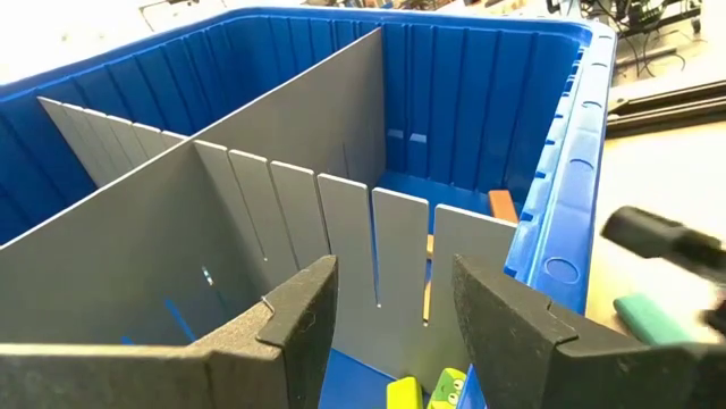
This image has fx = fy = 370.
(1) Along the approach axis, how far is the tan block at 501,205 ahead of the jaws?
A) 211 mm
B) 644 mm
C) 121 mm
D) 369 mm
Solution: A
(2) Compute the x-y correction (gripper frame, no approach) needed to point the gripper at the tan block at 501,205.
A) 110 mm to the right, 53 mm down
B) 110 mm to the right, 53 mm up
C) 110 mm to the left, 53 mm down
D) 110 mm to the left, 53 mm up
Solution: A
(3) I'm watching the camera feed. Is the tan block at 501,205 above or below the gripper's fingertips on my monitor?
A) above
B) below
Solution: A
